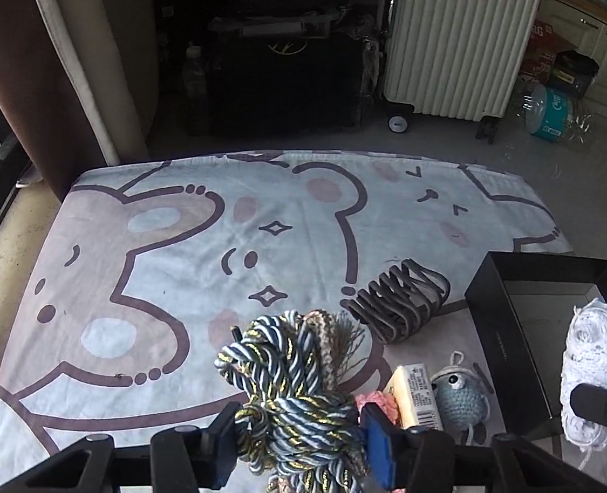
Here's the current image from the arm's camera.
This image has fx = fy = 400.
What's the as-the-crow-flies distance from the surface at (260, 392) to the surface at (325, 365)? 2.5 centimetres
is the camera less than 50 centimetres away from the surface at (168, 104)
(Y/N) N
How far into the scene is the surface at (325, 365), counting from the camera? 13.6 centimetres
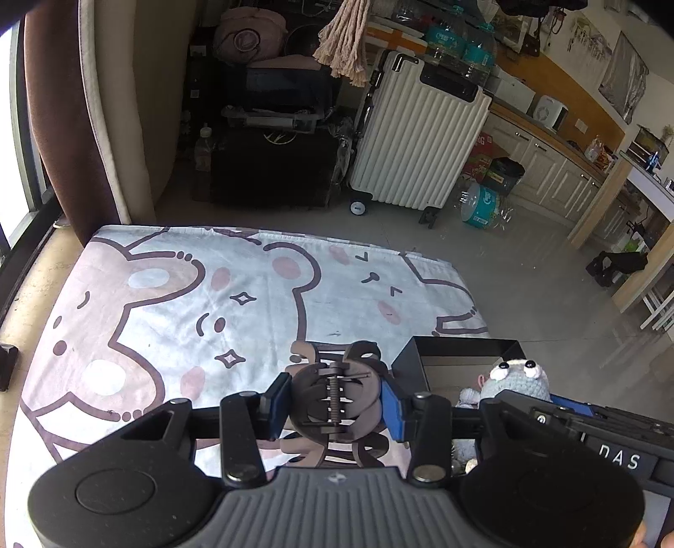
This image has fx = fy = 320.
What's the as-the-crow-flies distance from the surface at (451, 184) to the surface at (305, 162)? 50.8 centimetres
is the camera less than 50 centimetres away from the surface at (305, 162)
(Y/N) N
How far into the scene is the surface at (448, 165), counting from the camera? 90.4 centimetres
